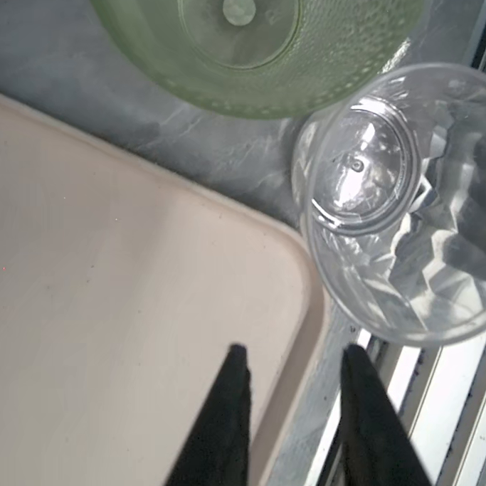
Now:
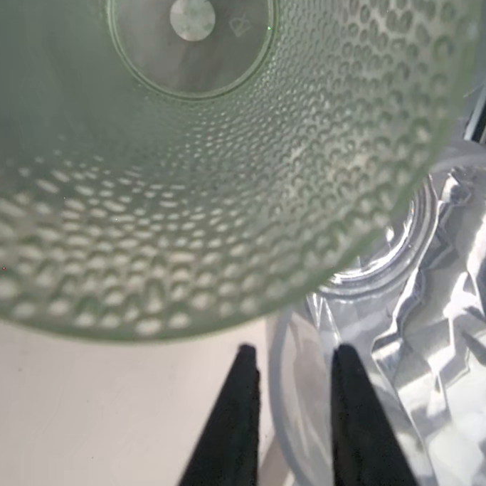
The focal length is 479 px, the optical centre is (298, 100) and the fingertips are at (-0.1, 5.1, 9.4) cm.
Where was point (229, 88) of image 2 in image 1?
[264, 62]
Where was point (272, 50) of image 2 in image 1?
[296, 35]
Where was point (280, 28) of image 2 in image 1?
[302, 18]
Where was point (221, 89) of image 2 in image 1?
[258, 63]
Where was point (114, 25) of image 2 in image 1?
[182, 11]
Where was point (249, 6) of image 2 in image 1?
[280, 2]
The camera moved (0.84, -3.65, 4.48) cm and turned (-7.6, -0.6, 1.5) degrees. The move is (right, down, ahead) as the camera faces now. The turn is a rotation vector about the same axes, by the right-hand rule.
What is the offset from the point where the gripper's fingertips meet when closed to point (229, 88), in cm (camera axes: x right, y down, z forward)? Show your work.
Match in image 1: (264, 62)
Lens distortion: small
Corrected for the turn = (264, 62) rotated by (7.6, 0.6, -1.5) degrees = (267, -2)
Parallax in y = -2 − 88 = -90 px
Pixels from centre = -2 − 100 = -102 px
Depth = (focal length × move down − pixels from centre × move ahead) / parallax = (479 × (-3.65) − (-102) × 4.48) / (-90) = (-1748.35 − (-456.96)) / (-90) = -1291.39 / (-90) = 14.3 cm
Right of the camera = (x − centre x) × depth / focal length = (229 − 298) × 14.3 / 479 = -2.1 cm
Down from the camera = (y − centre y) × depth / focal length = (88 − 100) × 14.3 / 479 = -0.4 cm
Offset = (right, down, depth) − fingertips = (-2.1, -0.4, 14.3) − (-0.1, 5.1, 9.4) = (-2.0, -5.5, 4.9) cm
Would closing now pinch that exact spot? no
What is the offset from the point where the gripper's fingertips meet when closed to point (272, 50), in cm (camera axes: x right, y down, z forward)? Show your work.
Match in image 1: (296, 35)
Lens distortion: small
Corrected for the turn = (296, 35) rotated by (7.6, 0.6, -1.5) degrees = (298, -31)
Parallax in y = -31 − 50 = -81 px
Pixels from centre = -31 − 100 = -131 px
Depth = (focal length × move down − pixels from centre × move ahead) / parallax = (479 × (-3.65) − (-131) × 4.48) / (-81) = (-1748.35 − (-586.88)) / (-81) = -1161.47 / (-81) = 14.3 cm
Right of the camera = (x − centre x) × depth / focal length = (272 − 298) × 14.3 / 479 = -0.8 cm
Down from the camera = (y − centre y) × depth / focal length = (50 − 100) × 14.3 / 479 = -1.5 cm
Offset = (right, down, depth) − fingertips = (-0.8, -1.5, 14.3) − (-0.1, 5.1, 9.4) = (-0.7, -6.6, 4.9) cm
Would closing now pinch that exact spot? no
